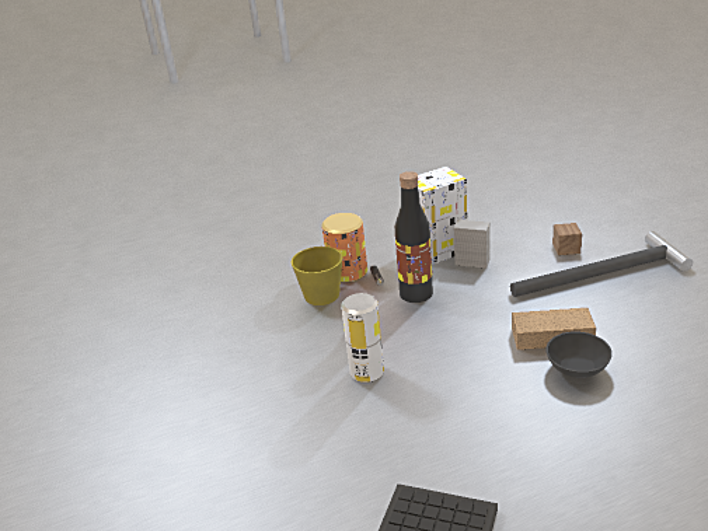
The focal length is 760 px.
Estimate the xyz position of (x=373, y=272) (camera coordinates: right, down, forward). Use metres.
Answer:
(0.037, 0.013, 1.405)

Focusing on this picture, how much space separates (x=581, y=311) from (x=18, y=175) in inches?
57.07

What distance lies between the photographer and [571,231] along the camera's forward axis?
1.40m

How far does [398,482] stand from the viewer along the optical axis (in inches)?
38.87

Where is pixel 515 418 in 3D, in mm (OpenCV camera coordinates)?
(228, 216, 1063)

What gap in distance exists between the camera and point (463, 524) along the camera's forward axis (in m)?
0.90

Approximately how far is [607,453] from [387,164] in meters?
1.01

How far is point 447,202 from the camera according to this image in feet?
4.53

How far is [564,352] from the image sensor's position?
1.16 m

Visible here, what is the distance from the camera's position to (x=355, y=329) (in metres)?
1.11

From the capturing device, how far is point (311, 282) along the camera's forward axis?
51.82 inches

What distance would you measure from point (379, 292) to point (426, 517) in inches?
20.58

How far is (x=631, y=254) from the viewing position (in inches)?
53.03
